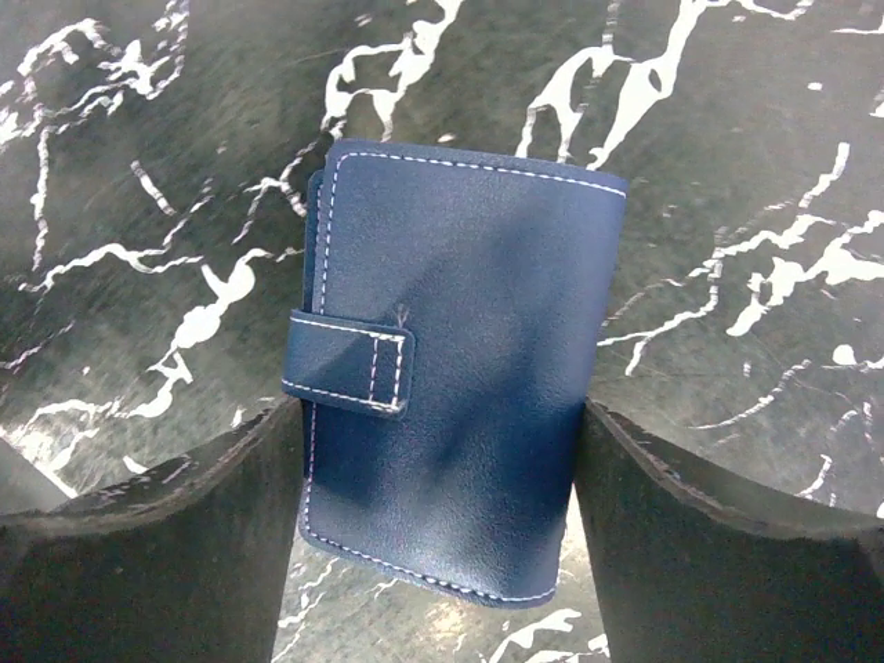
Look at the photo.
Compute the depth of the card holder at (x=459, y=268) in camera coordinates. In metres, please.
0.12m.
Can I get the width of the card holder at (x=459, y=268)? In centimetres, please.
7cm.
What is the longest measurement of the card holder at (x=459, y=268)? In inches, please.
4in.
